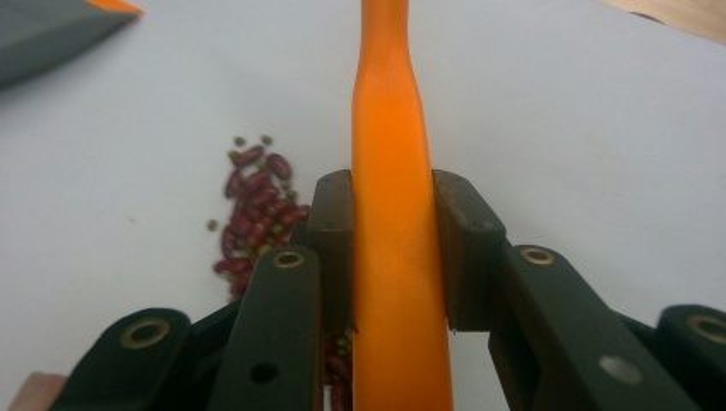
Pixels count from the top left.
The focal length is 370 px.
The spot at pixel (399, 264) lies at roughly 8.2 centimetres from the camera.
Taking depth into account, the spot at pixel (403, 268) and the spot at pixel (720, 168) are 21.6 centimetres apart.
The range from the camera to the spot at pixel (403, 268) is 8.2 centimetres.
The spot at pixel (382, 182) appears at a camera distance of 8.3 centimetres.
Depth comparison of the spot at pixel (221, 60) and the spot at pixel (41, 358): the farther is the spot at pixel (221, 60).
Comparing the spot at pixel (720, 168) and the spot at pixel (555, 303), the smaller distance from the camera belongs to the spot at pixel (555, 303).
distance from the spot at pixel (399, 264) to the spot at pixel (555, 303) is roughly 3.2 centimetres
